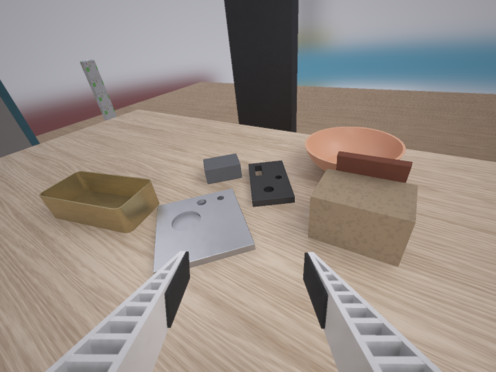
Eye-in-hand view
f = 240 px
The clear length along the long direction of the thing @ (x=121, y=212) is 13 cm.
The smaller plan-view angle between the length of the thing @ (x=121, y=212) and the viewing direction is 67 degrees.
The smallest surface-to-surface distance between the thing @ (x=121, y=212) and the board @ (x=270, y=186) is 12 cm.
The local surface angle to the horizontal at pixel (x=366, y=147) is 46 degrees.
